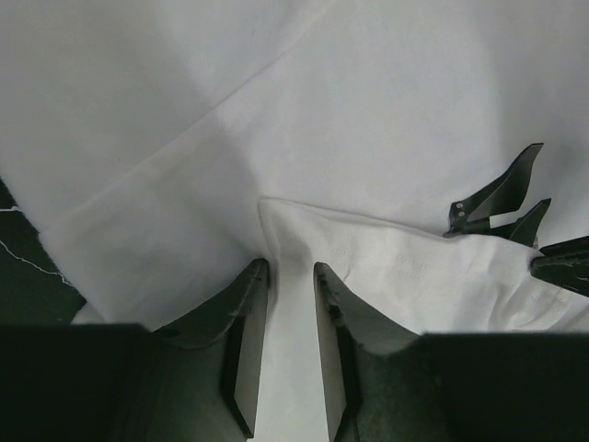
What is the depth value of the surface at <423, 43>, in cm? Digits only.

14.3

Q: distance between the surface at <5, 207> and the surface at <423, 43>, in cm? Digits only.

16.8

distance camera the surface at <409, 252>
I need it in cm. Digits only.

17.2

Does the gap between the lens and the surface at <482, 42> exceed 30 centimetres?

Nope

